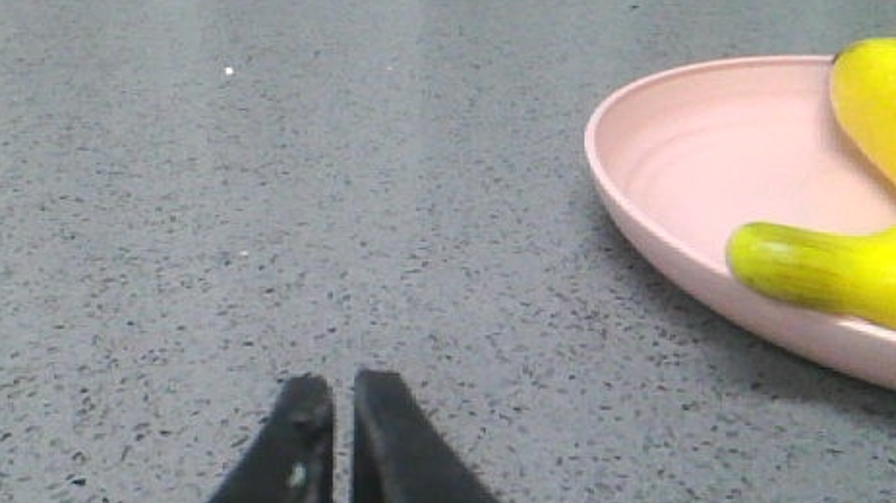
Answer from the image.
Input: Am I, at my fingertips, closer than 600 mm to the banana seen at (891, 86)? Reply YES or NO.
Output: YES.
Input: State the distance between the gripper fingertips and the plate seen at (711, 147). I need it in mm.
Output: Roughly 269 mm.
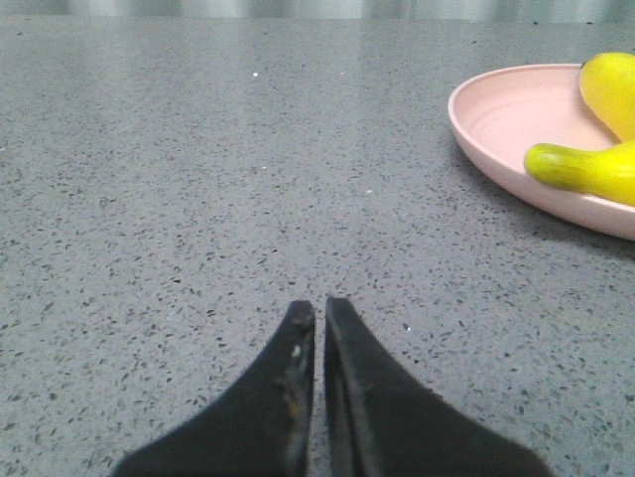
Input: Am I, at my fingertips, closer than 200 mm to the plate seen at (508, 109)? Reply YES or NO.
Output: NO.
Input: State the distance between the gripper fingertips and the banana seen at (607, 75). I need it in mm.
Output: Roughly 278 mm.
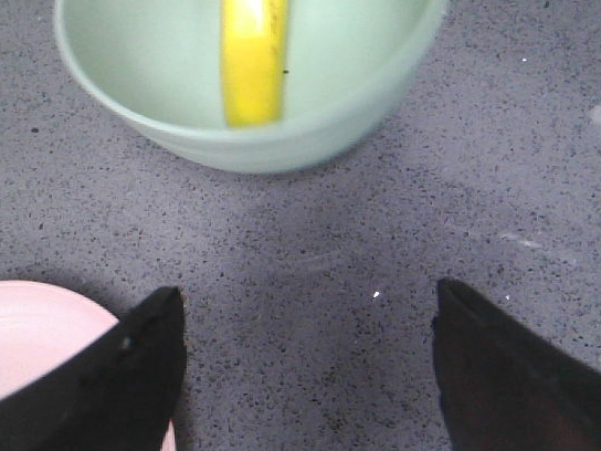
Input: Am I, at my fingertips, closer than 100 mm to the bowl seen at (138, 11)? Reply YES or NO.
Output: NO.
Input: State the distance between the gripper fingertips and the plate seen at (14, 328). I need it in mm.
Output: Roughly 242 mm.
